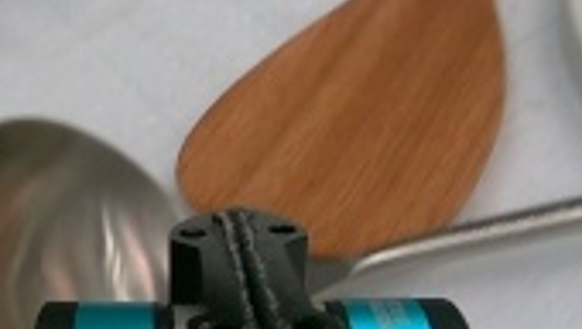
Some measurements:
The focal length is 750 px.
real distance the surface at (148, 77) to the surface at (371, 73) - 7.5 cm
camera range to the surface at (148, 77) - 24.4 cm
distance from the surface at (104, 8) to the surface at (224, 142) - 11.0 cm
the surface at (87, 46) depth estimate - 26.5 cm
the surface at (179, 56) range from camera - 24.8 cm
